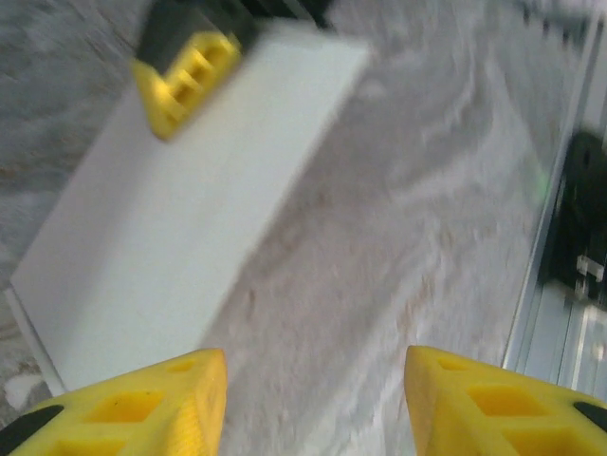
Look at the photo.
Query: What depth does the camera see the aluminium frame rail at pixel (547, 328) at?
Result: approximately 31.4 centimetres
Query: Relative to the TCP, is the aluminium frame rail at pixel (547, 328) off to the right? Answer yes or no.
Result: yes
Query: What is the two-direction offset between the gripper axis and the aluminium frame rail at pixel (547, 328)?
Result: right 20.1 centimetres / down 14.0 centimetres
